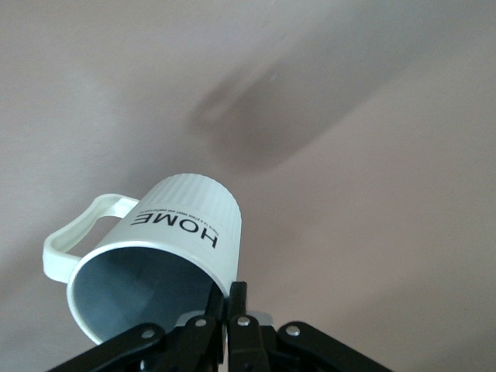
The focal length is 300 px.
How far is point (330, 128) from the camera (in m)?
0.30
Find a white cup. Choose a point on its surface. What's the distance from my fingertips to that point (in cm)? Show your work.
Where the fingertips would meet: pixel (230, 296), depth ≈ 16.4 cm
White cup: pixel (152, 271), depth ≈ 20.6 cm
Forward = object depth - fingertip depth = 20.6 - 16.4 = 4.2 cm
Right of the fingertips ≈ -5.7 cm
Down from the fingertips ≈ -0.2 cm
Straight-line distance = √(forward² + right² + down²) = √(4.2² + (-5.7)² + (-0.2)²) = 7.1 cm
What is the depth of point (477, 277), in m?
0.39
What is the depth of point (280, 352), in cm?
10.7
